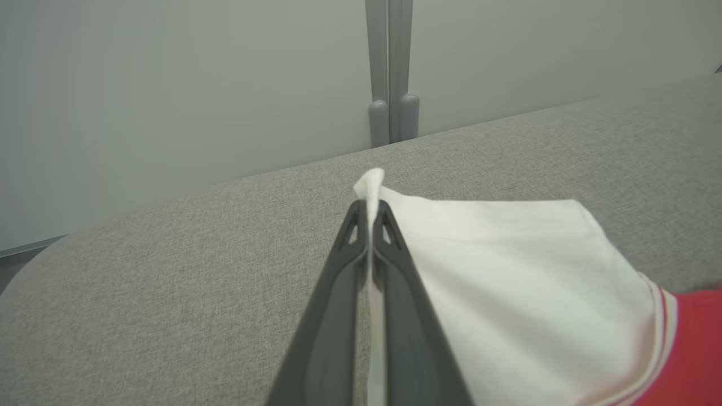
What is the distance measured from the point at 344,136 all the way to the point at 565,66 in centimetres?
47.8

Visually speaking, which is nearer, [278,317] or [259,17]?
[278,317]

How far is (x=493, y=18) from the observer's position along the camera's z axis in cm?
46.0

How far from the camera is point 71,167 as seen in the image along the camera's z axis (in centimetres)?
50.7

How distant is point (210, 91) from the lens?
0.464 m

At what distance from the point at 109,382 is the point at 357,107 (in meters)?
0.501

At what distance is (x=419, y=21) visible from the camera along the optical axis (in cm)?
44.3

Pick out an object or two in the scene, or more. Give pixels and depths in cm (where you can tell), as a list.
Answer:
- grey post (394,67): 49.6 cm
- white sleeve (507,270)

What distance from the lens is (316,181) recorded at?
9.70 inches

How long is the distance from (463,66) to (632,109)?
0.961ft

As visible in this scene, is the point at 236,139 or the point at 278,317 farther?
the point at 236,139

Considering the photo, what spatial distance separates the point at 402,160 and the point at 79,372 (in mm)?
276

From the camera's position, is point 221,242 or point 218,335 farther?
point 221,242

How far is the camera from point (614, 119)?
0.274 meters

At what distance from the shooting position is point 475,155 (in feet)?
0.827

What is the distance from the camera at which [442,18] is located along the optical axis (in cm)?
44.7

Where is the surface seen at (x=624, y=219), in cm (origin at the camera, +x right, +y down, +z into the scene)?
(18.8, 1.9, 19.0)

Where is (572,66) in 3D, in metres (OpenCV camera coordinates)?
(0.436, -0.264, 0.555)
